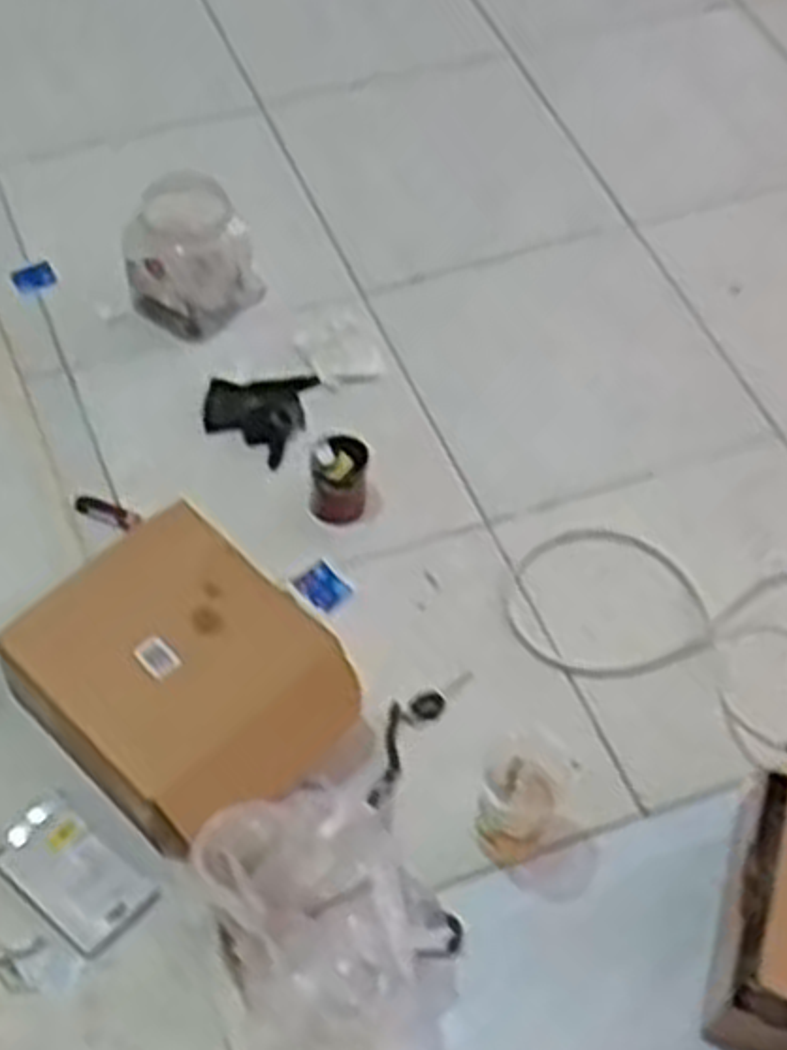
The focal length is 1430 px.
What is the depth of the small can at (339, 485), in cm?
166.6
